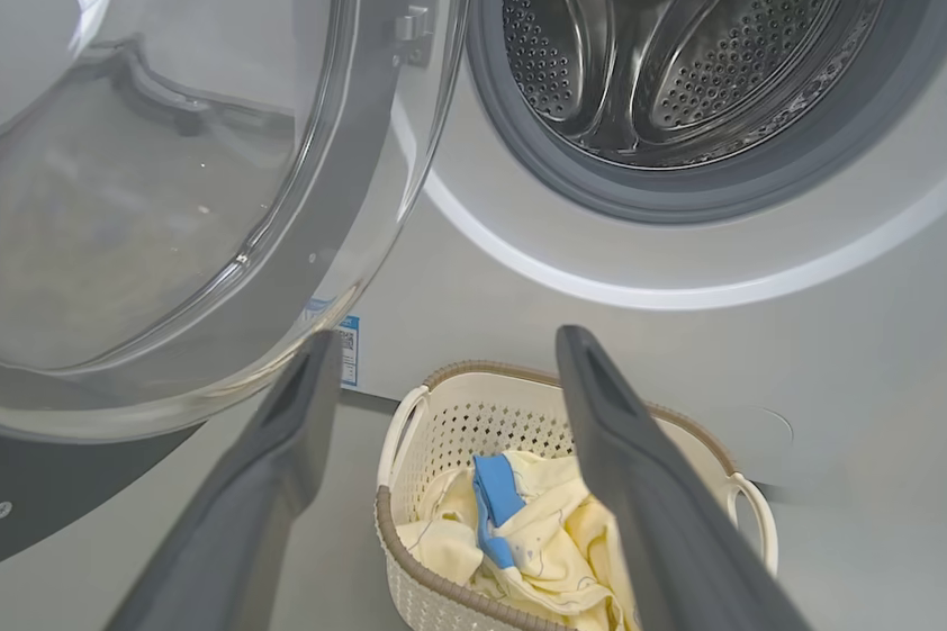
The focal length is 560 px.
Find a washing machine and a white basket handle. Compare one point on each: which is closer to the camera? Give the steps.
Washing machine: pixel (810, 64), depth ~ 38.6 cm
White basket handle: pixel (409, 413), depth ~ 43.3 cm
Comparison: 38.6 < 43.3
Closer: washing machine
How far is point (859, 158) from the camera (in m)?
0.39
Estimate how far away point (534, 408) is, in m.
0.52
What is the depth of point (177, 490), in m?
0.50
